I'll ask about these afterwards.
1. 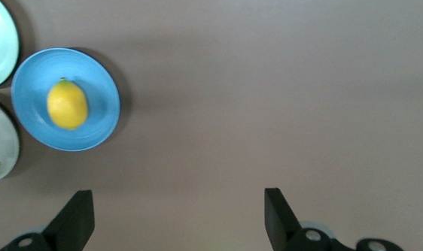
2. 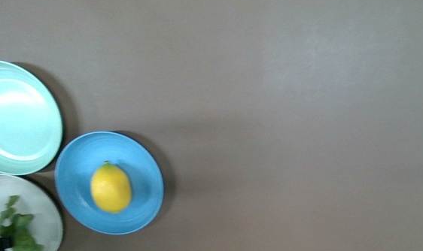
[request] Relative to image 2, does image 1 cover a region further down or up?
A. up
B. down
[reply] B
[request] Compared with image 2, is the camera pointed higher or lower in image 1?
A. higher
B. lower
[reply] B
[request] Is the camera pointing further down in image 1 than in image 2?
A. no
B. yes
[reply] B
